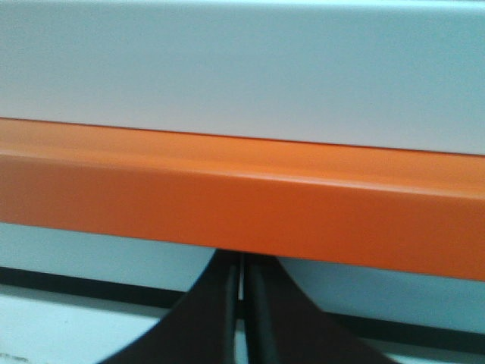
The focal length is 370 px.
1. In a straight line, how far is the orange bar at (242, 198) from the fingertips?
0.04 m.
